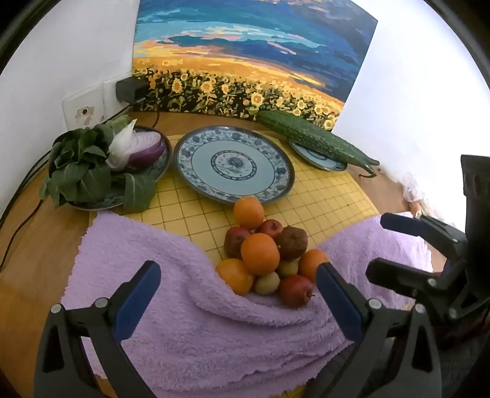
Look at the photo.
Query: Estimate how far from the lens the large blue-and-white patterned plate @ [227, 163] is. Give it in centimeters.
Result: 27.1 centimeters
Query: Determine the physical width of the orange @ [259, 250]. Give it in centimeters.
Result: 2.9 centimeters
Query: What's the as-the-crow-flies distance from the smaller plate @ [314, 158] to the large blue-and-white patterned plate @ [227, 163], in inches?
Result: 7.4 inches
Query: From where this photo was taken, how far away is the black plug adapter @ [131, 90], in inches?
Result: 10.1 inches
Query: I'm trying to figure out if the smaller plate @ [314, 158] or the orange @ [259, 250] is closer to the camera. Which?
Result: The orange
